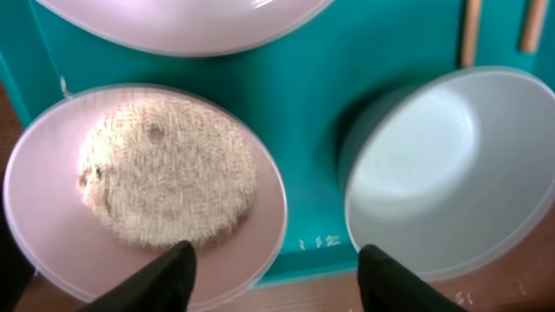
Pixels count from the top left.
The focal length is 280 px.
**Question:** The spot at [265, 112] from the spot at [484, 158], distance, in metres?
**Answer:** 0.140 metres

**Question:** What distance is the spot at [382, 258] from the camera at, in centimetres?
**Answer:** 8.0 centimetres

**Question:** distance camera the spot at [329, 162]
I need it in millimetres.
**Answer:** 183 millimetres

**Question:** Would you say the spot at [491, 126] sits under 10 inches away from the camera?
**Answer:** yes

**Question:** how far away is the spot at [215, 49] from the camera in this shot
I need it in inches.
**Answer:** 5.3 inches

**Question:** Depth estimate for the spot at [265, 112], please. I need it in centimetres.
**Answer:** 16.4 centimetres

